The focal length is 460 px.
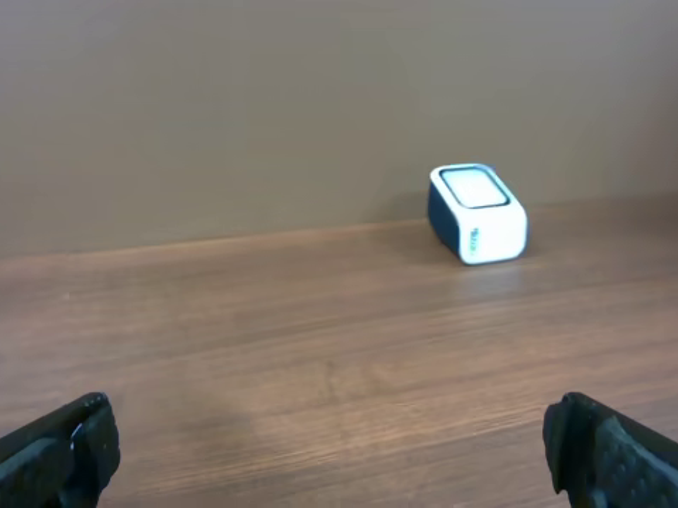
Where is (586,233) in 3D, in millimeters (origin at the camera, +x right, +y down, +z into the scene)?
(336, -28, 617)

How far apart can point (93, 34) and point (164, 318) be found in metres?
0.313

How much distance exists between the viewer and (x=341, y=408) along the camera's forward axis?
0.345 meters

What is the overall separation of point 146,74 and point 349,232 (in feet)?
1.017

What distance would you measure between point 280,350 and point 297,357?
0.018 m

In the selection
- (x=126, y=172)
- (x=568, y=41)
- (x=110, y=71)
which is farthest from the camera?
(x=568, y=41)

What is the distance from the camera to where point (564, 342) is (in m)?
0.413

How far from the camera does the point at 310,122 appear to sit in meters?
0.577

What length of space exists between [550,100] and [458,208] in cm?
24.9

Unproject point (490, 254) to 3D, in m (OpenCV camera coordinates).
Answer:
(0.179, 0.001, 0.541)

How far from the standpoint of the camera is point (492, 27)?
0.577m

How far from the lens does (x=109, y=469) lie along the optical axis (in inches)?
3.73

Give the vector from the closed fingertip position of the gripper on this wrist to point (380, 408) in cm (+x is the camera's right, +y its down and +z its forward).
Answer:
(3.2, 8.3, 25.0)

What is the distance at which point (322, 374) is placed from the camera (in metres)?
0.379

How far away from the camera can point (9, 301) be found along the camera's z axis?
1.561 ft

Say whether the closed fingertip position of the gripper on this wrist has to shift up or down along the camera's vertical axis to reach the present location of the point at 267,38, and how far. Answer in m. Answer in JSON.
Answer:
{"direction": "up", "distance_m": 0.281}

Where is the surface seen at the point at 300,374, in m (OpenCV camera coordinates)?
(-0.032, 0.099, 0.377)

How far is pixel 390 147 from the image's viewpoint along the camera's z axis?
2.020ft

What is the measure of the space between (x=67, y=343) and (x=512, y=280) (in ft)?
1.486

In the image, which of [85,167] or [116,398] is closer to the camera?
[116,398]

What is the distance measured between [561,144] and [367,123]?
301 mm

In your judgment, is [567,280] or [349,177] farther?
[349,177]

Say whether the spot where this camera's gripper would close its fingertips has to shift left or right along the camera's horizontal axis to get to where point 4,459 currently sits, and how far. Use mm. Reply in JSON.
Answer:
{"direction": "left", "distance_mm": 48}

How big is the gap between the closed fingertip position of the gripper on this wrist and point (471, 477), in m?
0.242

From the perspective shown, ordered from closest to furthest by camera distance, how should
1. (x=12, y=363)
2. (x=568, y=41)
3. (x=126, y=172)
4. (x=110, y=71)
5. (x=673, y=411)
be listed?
1. (x=673, y=411)
2. (x=12, y=363)
3. (x=110, y=71)
4. (x=126, y=172)
5. (x=568, y=41)

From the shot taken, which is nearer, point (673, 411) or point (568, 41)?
point (673, 411)

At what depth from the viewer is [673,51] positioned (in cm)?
65.0
